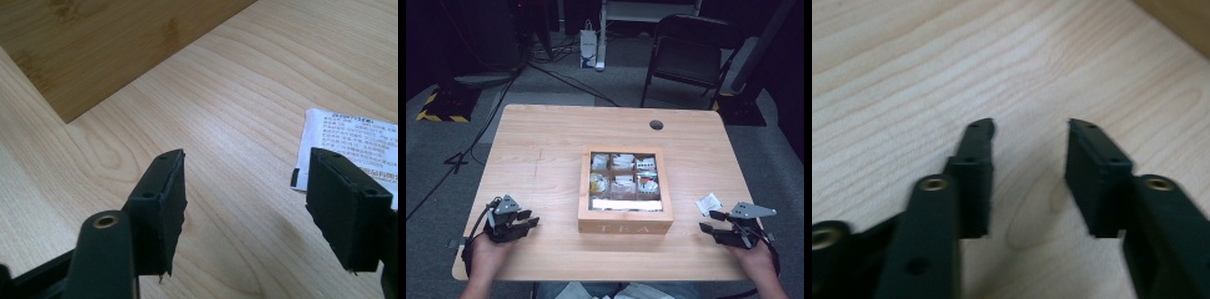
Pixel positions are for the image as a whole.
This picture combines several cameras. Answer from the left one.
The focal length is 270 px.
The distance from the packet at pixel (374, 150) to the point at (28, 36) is 17 centimetres.
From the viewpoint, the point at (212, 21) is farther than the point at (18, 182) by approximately 5 centimetres.
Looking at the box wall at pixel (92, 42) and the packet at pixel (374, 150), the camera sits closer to the packet.
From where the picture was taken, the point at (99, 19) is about 14 centimetres away.
